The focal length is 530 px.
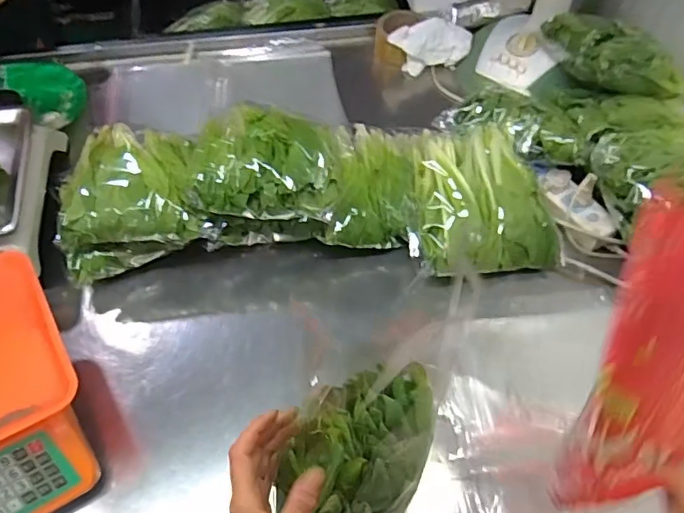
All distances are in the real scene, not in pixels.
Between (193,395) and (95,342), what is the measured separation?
18.1 cm

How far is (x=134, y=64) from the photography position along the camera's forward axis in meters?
1.025

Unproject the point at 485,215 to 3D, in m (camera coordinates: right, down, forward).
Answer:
(0.181, -0.046, 0.706)

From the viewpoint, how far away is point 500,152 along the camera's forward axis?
2.442 ft

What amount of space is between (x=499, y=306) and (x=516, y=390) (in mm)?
128

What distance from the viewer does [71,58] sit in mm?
1005

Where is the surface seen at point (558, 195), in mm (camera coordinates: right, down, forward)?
(300, -78, 782)

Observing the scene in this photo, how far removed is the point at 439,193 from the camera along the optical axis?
70.5 cm

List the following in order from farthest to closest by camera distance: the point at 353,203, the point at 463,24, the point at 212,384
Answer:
the point at 463,24
the point at 353,203
the point at 212,384

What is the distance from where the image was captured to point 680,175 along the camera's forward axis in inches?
28.25

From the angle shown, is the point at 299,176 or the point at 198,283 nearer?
the point at 299,176

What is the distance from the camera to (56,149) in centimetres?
82.4

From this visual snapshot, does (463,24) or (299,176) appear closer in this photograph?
(299,176)

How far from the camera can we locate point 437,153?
2.405 ft

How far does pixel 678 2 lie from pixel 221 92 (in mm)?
730

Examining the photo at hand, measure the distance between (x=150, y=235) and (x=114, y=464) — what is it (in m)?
0.281

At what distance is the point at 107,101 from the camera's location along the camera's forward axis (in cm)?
95.8

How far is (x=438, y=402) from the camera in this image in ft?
2.045

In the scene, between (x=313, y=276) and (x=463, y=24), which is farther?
(x=463, y=24)

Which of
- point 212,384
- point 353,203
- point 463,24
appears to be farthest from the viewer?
point 463,24

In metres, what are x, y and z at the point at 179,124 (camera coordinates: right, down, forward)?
(-0.304, -0.236, 1.018)

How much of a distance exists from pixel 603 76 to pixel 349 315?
488 mm

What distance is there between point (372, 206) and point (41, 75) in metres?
0.663
